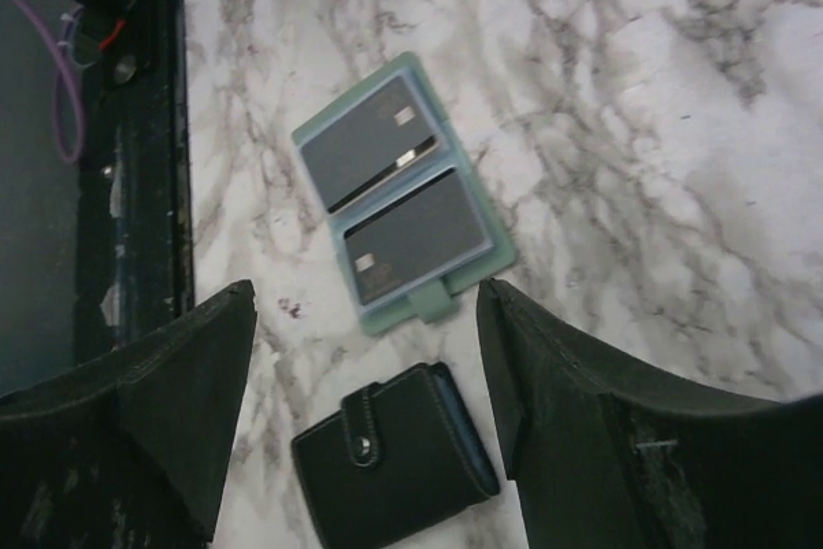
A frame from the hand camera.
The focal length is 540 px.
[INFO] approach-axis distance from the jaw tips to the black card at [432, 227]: 4.6 inches.
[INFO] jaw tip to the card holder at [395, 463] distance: 6.7 inches.
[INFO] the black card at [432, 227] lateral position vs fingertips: Right 1.2 inches.
